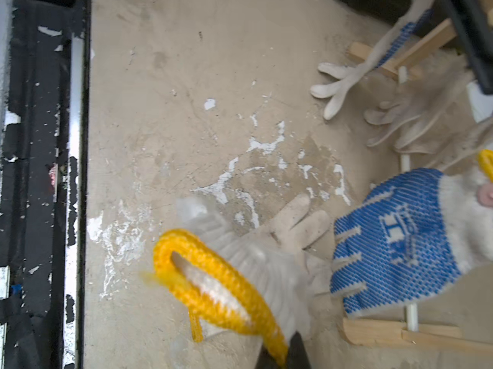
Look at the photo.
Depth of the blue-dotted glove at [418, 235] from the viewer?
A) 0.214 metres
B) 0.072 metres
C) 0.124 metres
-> A) 0.214 metres
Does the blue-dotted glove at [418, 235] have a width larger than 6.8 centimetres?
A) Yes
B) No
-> A) Yes
